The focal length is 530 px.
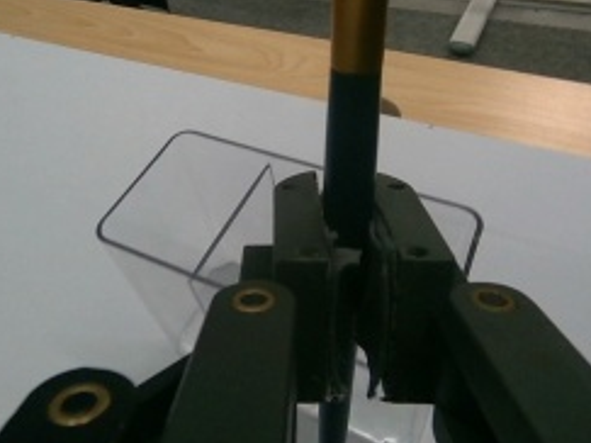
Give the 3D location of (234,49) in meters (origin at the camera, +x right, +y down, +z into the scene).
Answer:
(-0.055, -0.155, 0.468)

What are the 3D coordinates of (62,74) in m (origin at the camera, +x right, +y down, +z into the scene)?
(-0.197, -0.124, 0.437)

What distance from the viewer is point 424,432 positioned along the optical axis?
0.234 metres

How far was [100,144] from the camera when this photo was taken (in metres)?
0.377

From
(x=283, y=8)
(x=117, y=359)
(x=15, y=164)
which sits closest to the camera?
(x=117, y=359)

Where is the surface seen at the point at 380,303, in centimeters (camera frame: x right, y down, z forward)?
(1.3, 1.2, 8.2)

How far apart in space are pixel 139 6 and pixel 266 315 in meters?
1.622

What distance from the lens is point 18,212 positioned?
34.5 cm

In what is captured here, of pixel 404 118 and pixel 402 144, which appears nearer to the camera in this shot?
pixel 402 144

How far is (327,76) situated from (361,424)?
28.5cm

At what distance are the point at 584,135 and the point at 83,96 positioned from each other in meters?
0.374

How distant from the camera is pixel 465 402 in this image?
71 mm

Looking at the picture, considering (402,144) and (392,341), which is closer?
(392,341)

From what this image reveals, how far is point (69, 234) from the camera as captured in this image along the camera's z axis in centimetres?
32.9

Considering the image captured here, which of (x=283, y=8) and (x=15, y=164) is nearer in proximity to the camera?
(x=15, y=164)

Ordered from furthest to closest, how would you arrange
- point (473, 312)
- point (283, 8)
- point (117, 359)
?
point (283, 8) → point (117, 359) → point (473, 312)

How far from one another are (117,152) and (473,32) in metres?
1.349

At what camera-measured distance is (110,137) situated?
1.250 ft

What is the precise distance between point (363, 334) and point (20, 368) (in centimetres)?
25.0

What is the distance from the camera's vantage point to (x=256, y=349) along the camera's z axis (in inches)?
2.50

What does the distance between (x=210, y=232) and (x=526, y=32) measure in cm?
152.7

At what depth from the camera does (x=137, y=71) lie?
0.428 m

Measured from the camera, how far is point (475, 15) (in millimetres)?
1503
